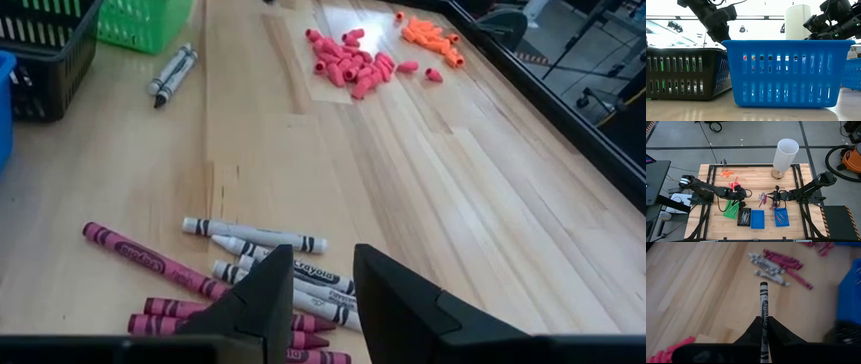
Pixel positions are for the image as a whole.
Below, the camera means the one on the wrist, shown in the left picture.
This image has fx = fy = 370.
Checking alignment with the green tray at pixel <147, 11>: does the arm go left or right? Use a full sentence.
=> To line up with the green tray at pixel <147, 11>, the gripper must shift left.
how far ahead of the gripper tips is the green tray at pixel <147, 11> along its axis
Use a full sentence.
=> Measured along the approach axis, the fingertips are short of the green tray at pixel <147, 11> by 226 mm.
